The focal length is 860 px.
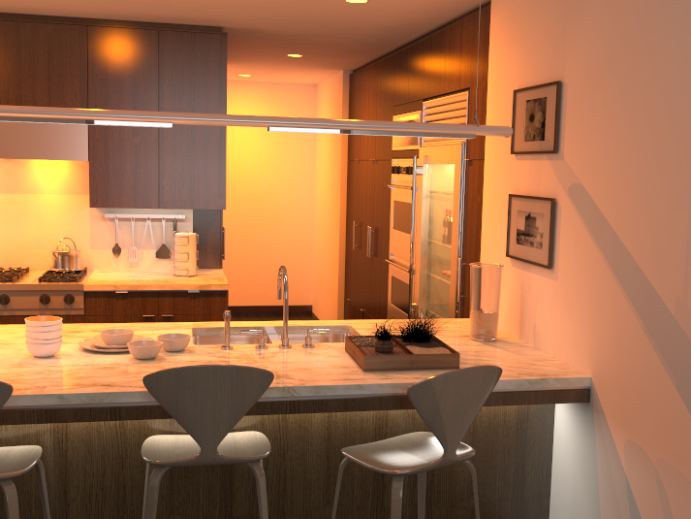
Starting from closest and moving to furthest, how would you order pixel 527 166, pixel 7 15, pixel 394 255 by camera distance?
1. pixel 527 166
2. pixel 7 15
3. pixel 394 255

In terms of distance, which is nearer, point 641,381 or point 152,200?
point 641,381

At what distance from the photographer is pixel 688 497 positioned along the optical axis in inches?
104

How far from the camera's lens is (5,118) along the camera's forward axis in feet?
10.9

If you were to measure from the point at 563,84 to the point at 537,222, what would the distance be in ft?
1.98

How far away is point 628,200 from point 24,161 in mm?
4323

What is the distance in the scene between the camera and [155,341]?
138 inches

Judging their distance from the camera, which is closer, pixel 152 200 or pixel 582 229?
pixel 582 229

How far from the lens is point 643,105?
9.56 feet

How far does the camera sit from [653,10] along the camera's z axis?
285cm

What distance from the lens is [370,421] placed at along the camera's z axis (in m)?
3.44

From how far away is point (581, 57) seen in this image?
337 cm

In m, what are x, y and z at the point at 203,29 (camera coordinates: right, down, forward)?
(-0.95, -1.53, 5.78)

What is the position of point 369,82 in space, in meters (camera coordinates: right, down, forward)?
(0.21, -1.50, 7.31)

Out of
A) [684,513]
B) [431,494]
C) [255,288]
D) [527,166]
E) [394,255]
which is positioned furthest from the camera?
[255,288]

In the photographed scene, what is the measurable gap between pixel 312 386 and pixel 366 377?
0.23 meters

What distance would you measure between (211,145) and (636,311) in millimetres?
3586

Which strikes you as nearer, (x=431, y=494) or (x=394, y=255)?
(x=431, y=494)

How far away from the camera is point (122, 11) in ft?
17.5

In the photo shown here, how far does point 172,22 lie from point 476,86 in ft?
7.18

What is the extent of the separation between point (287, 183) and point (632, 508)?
7241 millimetres

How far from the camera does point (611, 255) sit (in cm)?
313

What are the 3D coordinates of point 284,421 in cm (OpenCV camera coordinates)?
(-24, 63, 337)
